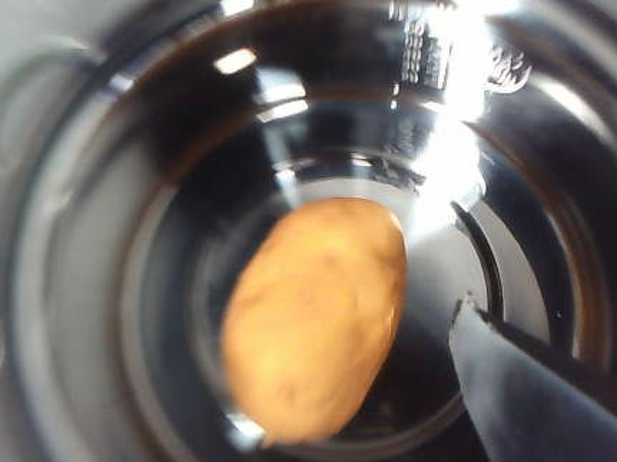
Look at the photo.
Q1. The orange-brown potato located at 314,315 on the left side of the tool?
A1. No.

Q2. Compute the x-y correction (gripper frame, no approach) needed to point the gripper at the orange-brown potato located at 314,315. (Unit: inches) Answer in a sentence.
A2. You'd move 1.1 inches to the right and 1.8 inches down.

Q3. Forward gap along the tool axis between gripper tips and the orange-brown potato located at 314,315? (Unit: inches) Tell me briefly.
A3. About 2.8 inches along the axis.

